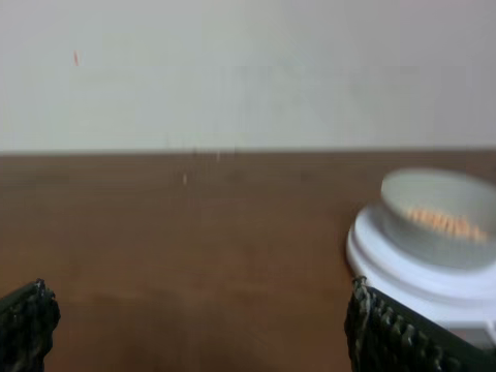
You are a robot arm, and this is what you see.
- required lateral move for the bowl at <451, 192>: Right
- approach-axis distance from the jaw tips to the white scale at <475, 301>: 13.7 centimeters
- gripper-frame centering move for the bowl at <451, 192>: 26.0 centimeters to the right; 8.7 centimeters down
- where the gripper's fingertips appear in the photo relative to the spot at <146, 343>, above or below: Above
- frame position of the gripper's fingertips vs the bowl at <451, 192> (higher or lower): Lower
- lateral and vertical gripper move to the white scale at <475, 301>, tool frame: 22.8 centimeters to the right; 13.6 centimeters down
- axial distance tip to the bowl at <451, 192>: 24.0 centimeters
